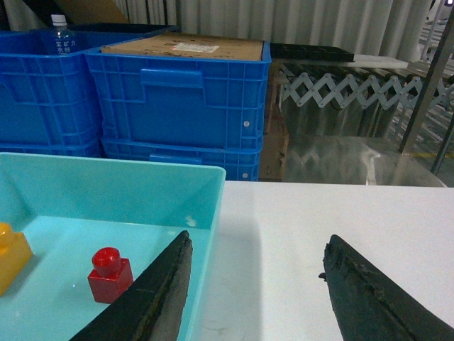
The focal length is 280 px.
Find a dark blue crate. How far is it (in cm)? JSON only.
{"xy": [240, 163], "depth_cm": 55.1}
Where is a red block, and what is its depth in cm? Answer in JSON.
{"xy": [111, 276], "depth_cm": 28.0}
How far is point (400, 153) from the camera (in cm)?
127.6
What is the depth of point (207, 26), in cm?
184.8
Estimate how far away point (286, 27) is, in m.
1.814
